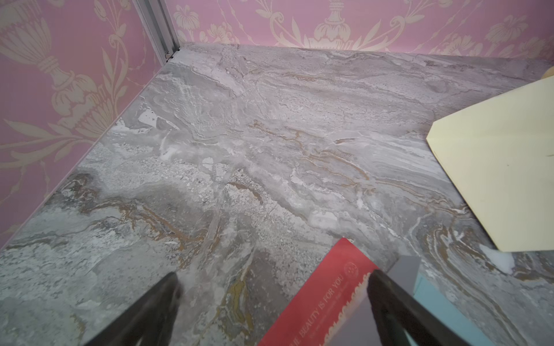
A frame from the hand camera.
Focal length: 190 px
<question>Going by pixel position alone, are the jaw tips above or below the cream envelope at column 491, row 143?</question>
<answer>below</answer>
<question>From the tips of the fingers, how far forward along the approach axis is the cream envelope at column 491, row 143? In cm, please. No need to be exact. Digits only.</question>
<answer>14</answer>
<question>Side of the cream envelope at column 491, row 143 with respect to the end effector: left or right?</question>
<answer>right</answer>
